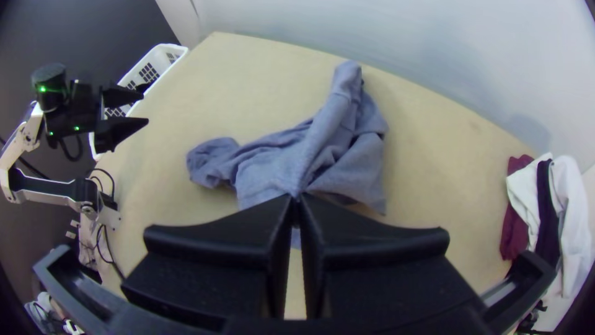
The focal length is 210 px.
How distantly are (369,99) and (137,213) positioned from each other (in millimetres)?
557

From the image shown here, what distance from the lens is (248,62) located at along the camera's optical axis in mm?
552

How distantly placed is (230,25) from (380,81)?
29.89 inches

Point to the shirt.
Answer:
[279, 165]

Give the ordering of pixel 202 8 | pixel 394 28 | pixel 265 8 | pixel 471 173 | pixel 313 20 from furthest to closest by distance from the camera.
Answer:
pixel 202 8
pixel 265 8
pixel 313 20
pixel 394 28
pixel 471 173

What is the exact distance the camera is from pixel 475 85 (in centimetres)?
40.5

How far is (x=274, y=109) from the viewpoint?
44.5 cm

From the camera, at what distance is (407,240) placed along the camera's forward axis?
0.039 metres

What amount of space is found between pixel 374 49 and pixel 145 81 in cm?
105.0

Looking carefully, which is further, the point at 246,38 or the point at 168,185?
the point at 246,38

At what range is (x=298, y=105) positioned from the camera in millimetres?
440

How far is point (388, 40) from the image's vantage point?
49.6cm

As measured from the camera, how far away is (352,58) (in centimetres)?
62.6

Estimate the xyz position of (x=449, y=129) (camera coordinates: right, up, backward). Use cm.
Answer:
(30.3, 2.4, -34.8)

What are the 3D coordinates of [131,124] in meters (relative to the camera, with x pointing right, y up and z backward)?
(-0.263, 0.028, -0.259)

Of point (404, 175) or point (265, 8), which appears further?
point (265, 8)

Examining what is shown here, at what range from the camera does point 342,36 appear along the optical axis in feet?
1.901

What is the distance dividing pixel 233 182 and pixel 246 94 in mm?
239
